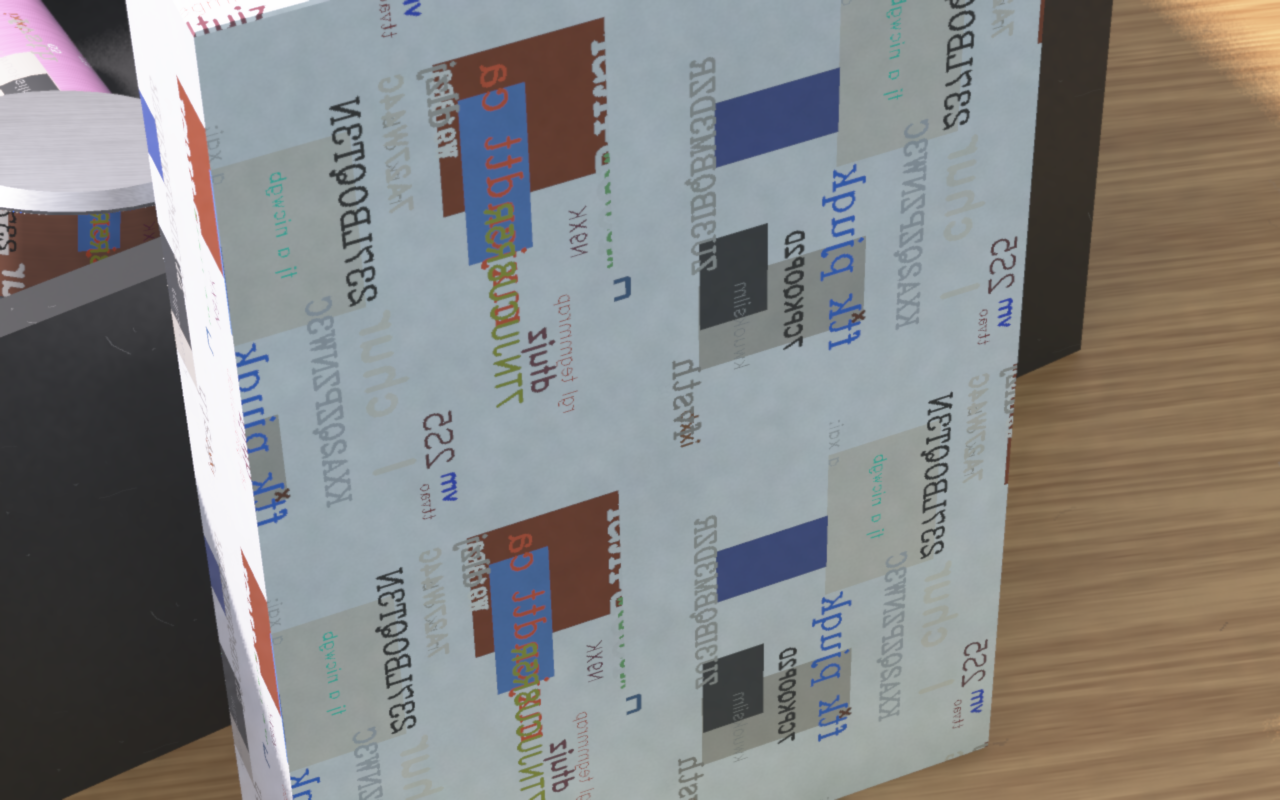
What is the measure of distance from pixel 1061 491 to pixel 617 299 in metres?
0.279

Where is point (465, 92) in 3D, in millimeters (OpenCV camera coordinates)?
(-37, -65, 779)

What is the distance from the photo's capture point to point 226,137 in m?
0.761

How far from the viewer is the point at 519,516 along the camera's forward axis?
2.867 feet

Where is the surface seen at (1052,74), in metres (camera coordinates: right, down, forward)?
(0.115, -0.091, 1.035)

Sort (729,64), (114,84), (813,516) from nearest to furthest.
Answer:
1. (729,64)
2. (813,516)
3. (114,84)

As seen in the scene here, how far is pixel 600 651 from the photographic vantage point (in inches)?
36.18

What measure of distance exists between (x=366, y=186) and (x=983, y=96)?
0.491 feet

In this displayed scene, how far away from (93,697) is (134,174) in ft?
0.463

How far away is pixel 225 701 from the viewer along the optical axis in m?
1.016

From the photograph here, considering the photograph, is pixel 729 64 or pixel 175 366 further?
pixel 175 366

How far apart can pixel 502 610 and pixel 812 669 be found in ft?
0.337

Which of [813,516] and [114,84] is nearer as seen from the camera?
[813,516]

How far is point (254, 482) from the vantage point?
83.1cm

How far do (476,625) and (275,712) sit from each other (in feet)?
0.173

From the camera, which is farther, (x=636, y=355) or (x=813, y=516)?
(x=813, y=516)

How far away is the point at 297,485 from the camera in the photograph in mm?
837

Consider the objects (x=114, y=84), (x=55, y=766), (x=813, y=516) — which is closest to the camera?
(x=813, y=516)

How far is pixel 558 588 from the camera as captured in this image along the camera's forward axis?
89.7 centimetres

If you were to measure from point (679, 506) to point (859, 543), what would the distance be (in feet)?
0.196

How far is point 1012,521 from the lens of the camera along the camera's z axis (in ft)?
3.522

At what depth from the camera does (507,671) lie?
0.910 metres

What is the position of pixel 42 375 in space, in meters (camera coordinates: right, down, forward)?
(-0.146, -0.006, 0.904)
